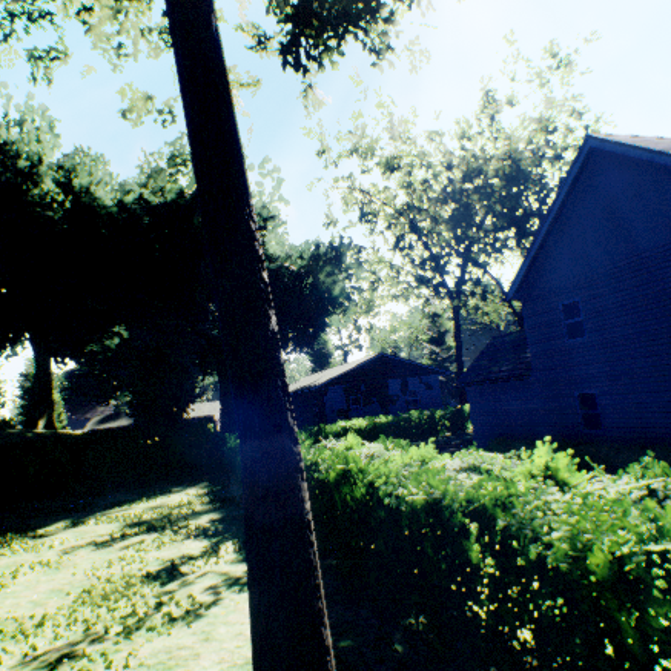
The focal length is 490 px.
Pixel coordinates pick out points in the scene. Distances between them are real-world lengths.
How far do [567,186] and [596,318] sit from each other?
493 cm

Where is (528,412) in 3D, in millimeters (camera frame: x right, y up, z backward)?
(8413, -3431, -21921)

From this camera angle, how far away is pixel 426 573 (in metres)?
5.82

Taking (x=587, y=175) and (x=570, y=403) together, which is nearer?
(x=587, y=175)

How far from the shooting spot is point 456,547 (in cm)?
543

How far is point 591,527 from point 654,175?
53.0ft

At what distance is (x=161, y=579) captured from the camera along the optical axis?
10005 millimetres

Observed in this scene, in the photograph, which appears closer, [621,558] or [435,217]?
[621,558]

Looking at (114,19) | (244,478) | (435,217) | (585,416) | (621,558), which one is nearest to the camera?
(621,558)

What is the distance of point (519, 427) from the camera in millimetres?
22523

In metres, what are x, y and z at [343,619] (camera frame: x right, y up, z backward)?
(0.10, -4.37, -7.39)

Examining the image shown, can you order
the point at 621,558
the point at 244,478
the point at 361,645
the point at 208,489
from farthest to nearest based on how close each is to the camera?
the point at 208,489 → the point at 361,645 → the point at 244,478 → the point at 621,558

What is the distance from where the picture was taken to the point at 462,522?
5199 millimetres

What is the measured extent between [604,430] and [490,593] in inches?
636

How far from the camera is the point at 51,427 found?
43.7 meters

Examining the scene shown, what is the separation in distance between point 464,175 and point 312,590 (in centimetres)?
3681

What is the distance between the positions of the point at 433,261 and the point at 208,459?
23.4 m

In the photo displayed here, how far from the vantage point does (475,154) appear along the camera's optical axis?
4020cm

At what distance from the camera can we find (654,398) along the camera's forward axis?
16.5 m

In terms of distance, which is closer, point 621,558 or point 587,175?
point 621,558

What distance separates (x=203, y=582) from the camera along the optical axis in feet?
31.7

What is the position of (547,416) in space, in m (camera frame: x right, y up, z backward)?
(8.79, -3.46, -20.92)

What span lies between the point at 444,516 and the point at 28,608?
886cm
